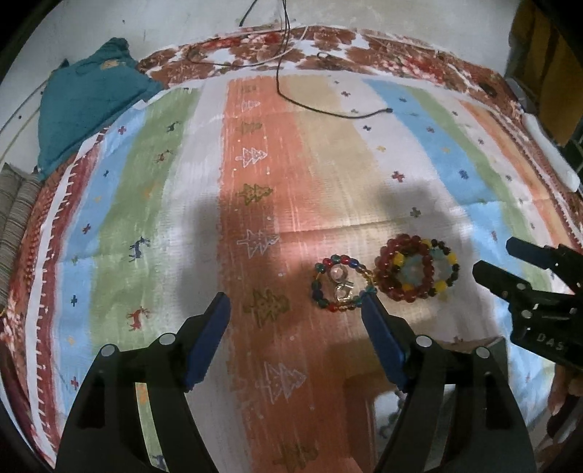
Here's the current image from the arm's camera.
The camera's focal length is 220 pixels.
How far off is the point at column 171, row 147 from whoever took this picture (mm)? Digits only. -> 289
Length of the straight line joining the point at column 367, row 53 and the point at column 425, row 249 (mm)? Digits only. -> 664
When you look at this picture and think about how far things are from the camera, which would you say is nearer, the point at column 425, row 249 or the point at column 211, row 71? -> point at column 425, row 249
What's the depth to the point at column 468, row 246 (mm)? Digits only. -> 226
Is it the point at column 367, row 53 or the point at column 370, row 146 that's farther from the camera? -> point at column 367, row 53
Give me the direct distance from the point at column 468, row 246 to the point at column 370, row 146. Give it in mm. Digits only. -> 198
